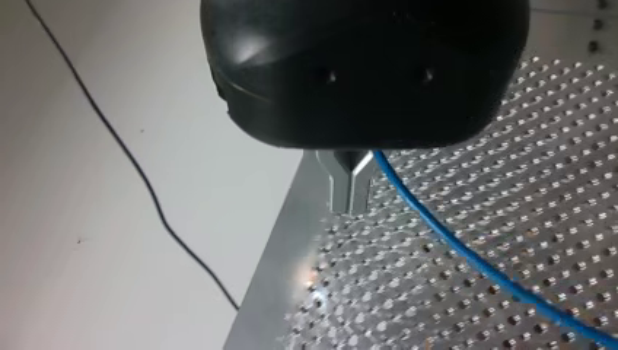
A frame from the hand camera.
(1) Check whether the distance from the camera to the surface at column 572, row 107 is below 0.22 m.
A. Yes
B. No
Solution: B
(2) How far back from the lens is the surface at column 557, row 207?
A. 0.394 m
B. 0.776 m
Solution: A
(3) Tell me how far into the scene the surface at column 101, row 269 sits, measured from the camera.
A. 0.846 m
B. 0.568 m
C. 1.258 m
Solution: C
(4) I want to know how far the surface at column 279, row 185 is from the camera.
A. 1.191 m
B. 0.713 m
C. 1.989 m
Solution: A
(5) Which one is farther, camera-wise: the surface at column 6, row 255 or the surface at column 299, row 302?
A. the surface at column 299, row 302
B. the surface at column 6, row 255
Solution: B
